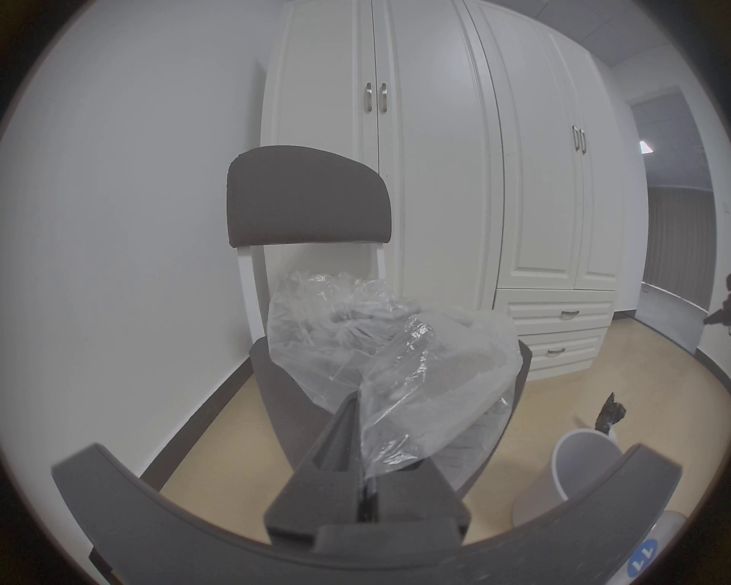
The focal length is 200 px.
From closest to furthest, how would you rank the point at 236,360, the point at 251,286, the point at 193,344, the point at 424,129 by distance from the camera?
the point at 251,286 < the point at 424,129 < the point at 193,344 < the point at 236,360

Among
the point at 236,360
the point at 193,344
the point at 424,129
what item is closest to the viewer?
the point at 424,129

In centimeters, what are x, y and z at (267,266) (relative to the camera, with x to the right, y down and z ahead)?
(-34.2, -9.6, 64.3)

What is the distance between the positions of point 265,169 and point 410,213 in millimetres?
407

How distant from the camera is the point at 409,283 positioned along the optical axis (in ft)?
2.034

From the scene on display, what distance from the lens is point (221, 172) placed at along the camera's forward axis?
0.592 meters

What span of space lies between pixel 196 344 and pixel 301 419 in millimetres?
645

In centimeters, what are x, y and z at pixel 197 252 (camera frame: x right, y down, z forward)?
(-58.3, -14.5, 55.1)

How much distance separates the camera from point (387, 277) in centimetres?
61.7

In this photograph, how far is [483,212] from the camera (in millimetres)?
529

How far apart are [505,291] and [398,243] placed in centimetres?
40.9

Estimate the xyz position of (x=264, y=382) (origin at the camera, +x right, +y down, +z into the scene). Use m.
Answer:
(-0.132, 0.116, 0.227)

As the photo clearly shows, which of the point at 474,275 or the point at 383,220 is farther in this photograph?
the point at 474,275

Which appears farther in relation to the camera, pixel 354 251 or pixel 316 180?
pixel 354 251

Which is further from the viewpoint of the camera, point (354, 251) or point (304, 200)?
point (354, 251)

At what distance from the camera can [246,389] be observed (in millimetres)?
742

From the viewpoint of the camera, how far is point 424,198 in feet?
1.764

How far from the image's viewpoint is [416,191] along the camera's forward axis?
0.533 metres

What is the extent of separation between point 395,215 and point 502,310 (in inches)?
19.45

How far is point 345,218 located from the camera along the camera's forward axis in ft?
1.357

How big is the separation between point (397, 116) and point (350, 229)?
0.414 metres

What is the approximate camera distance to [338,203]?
1.307 feet

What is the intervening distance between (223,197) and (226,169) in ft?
0.391
